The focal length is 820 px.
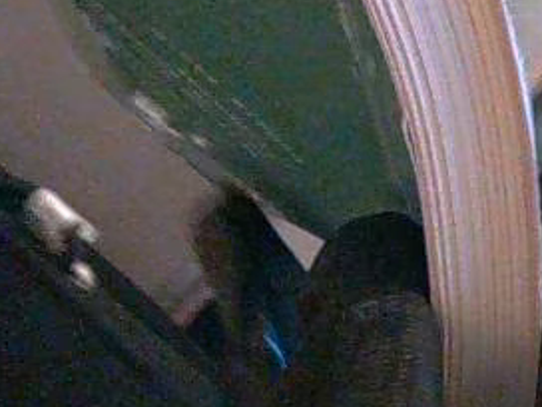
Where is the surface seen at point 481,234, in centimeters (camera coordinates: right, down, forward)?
(1.8, 0.3, 6.8)

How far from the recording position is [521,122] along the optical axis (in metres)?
0.065

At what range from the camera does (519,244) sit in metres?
0.067

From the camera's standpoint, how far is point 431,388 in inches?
2.54

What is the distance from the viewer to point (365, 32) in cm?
7.0

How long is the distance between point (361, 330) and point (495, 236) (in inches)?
0.54

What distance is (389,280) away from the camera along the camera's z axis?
74 mm

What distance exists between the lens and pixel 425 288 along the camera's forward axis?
0.239 ft

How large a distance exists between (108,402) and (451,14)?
3.000ft

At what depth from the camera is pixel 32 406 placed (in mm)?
919

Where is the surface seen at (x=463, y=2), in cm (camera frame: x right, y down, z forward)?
(1.5, -1.6, 6.4)

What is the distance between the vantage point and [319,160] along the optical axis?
112 millimetres

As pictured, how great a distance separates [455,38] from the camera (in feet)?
0.214

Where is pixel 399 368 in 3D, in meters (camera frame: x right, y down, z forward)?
(0.010, 0.013, 0.065)
